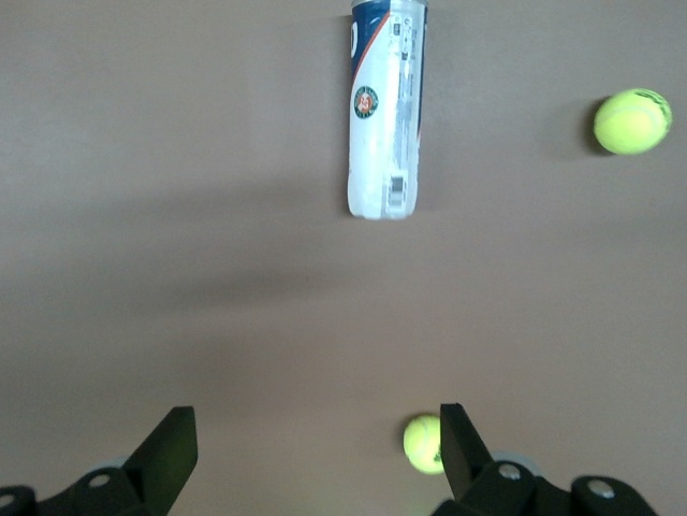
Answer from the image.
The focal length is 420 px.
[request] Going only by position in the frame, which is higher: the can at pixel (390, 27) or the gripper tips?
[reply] the can at pixel (390, 27)
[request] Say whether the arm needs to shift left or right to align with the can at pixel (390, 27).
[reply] right
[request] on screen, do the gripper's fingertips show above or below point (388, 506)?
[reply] above
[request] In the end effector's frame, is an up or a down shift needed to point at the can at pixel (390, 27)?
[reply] up
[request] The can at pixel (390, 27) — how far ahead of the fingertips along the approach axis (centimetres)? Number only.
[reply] 24.2
